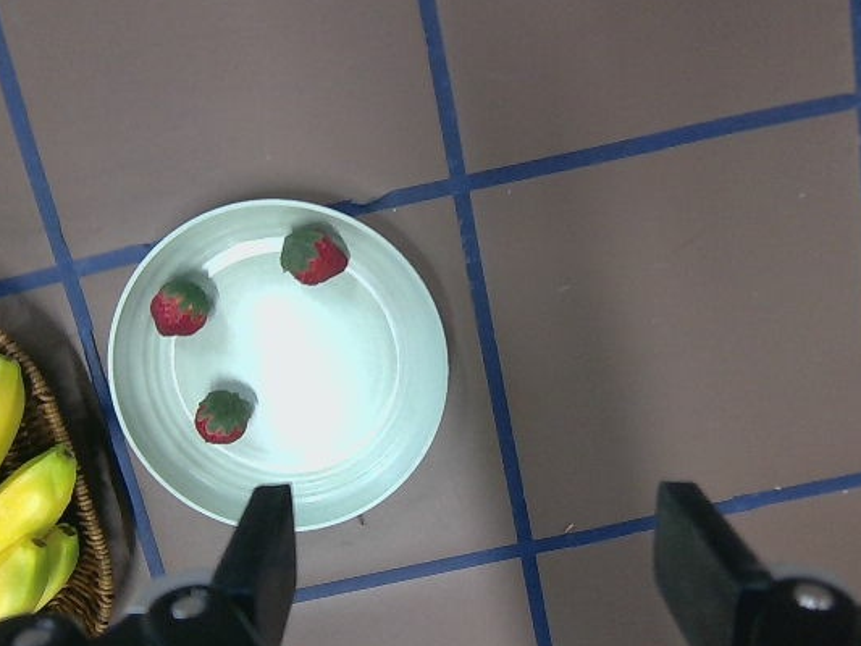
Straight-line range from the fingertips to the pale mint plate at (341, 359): 306 mm.
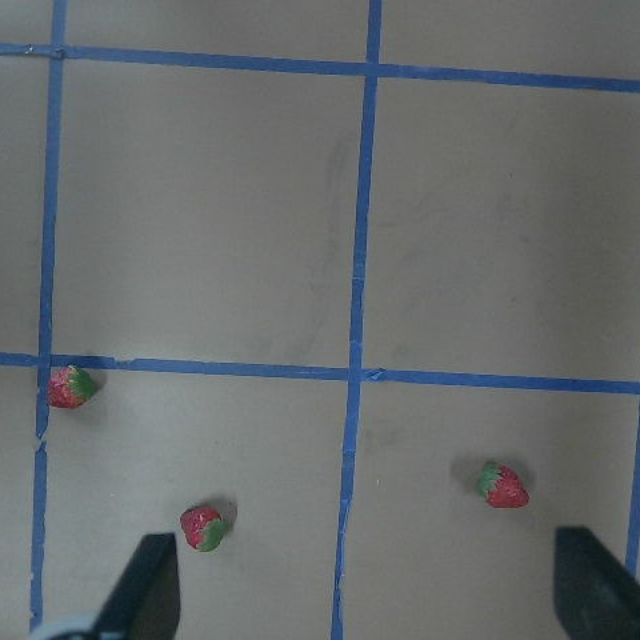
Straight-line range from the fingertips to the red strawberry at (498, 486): 340 mm.
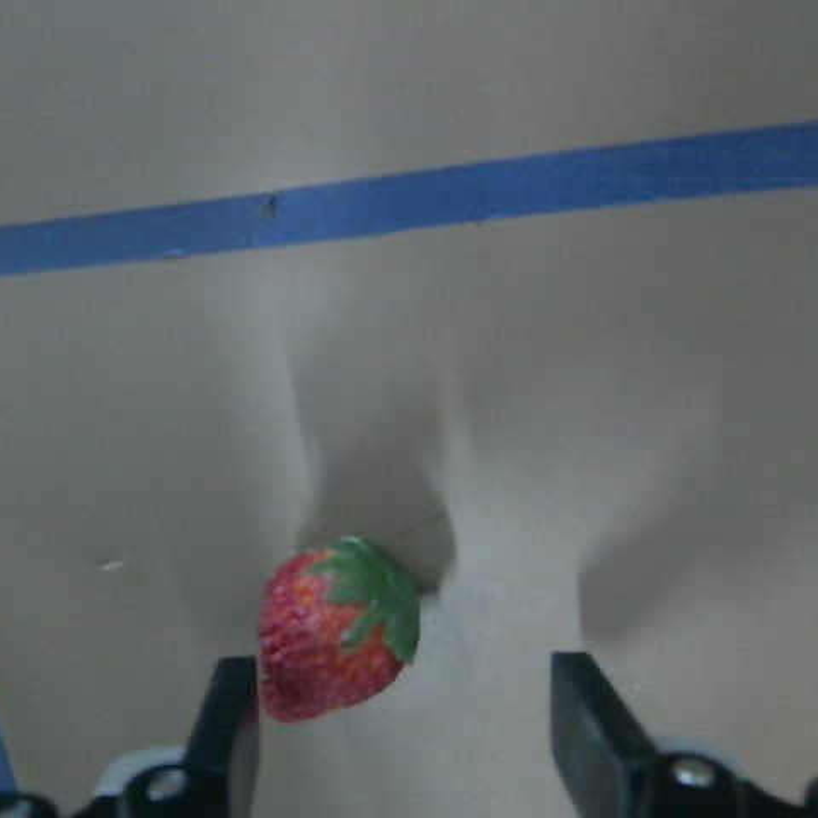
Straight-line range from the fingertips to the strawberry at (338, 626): 29 mm.
